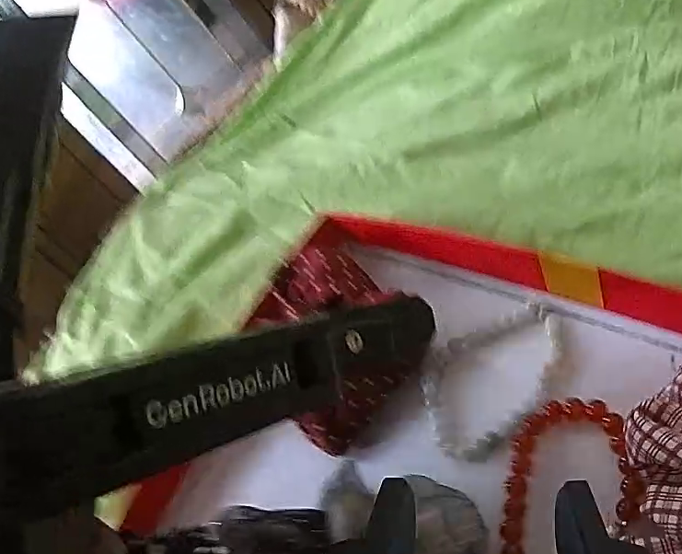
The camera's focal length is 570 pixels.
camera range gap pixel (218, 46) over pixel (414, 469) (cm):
77
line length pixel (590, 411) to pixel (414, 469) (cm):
7
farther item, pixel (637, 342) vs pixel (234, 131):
pixel (234, 131)
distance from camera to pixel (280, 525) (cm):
17
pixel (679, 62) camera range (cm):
26
